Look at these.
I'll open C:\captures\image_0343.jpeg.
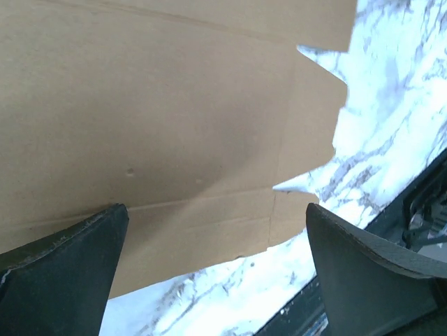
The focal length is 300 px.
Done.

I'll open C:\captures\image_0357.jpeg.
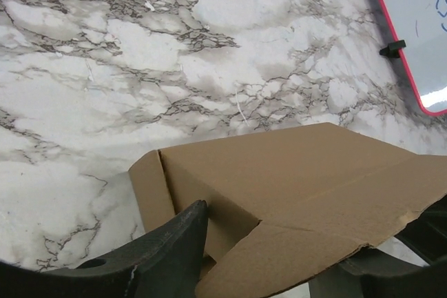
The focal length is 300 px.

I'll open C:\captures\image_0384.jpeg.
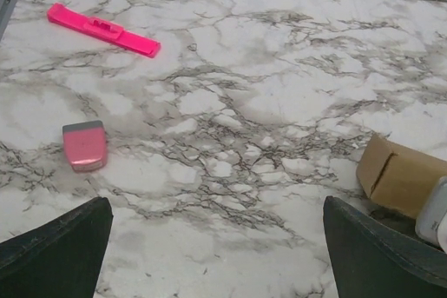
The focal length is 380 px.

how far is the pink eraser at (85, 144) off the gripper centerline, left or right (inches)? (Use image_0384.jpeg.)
6.0 in left
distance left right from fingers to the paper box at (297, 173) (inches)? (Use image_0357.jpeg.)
0.9 in right
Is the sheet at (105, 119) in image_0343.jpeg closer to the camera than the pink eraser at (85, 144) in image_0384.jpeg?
Yes
